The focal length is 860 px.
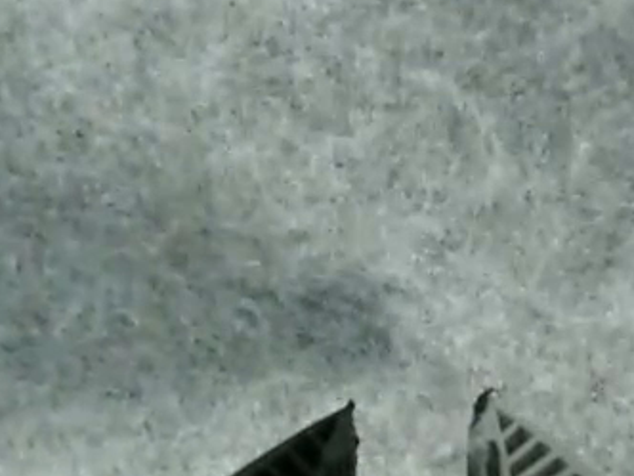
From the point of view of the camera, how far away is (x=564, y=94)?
0.435 ft

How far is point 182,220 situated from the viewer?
0.478ft

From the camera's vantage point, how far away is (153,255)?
14.7cm

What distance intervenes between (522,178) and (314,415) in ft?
0.17

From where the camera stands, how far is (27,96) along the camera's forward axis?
14.7 cm

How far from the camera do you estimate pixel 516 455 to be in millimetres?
108

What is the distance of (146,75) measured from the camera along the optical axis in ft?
0.47

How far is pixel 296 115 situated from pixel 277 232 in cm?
1.9

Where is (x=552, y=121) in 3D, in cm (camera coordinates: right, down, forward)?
(3.7, -1.8, 13.4)

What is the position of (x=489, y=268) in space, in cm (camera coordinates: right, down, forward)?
(2.8, 0.5, 13.9)

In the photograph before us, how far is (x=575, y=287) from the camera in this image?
137 millimetres

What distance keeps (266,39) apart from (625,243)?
65 millimetres

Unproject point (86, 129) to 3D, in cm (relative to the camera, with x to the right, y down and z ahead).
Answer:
(-3.7, -1.7, 14.6)

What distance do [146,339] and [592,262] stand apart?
2.99 inches

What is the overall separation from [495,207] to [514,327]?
0.02 m

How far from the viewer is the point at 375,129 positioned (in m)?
0.14

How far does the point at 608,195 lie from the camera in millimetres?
134

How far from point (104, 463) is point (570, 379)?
0.08 metres
